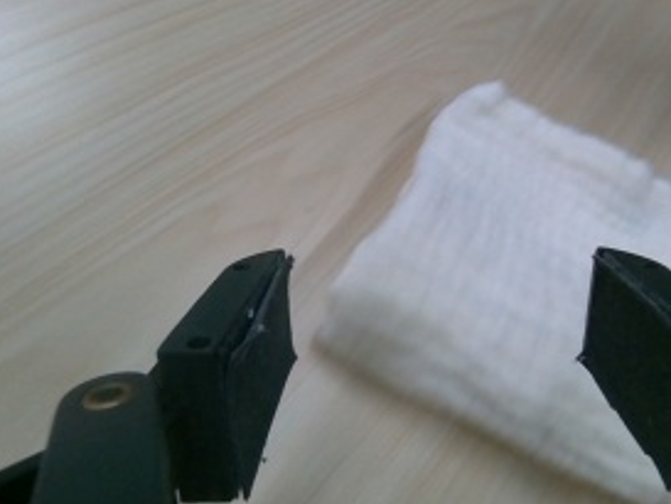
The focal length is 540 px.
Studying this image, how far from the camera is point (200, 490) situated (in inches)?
2.86

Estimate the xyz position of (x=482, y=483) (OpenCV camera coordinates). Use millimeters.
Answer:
(47, 73, 164)

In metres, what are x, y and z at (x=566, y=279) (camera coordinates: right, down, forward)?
(0.094, 0.011, 0.209)

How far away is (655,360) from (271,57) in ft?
0.751

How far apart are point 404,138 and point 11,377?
173 millimetres

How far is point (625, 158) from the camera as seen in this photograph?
0.835ft

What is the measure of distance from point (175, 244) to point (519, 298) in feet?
0.423

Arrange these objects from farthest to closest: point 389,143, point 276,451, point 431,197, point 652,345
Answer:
point 389,143
point 431,197
point 276,451
point 652,345

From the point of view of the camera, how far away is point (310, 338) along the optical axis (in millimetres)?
182

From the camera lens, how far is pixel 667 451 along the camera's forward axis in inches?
2.78

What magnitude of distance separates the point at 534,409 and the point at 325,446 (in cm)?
7.3

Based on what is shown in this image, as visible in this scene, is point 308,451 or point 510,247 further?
point 510,247

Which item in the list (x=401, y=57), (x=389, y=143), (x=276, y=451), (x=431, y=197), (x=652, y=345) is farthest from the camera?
(x=401, y=57)

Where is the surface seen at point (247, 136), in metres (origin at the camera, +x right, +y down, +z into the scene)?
(-0.036, -0.049, 0.229)

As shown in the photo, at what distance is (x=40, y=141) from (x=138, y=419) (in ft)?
0.595

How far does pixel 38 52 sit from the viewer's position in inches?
9.36

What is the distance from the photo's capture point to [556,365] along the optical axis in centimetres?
18.7

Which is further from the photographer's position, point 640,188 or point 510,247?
point 640,188

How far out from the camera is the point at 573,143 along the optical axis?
25.3cm

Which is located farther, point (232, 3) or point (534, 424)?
point (232, 3)

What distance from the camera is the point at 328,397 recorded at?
0.562ft

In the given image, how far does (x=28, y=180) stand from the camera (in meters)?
0.202

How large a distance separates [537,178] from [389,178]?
70 mm
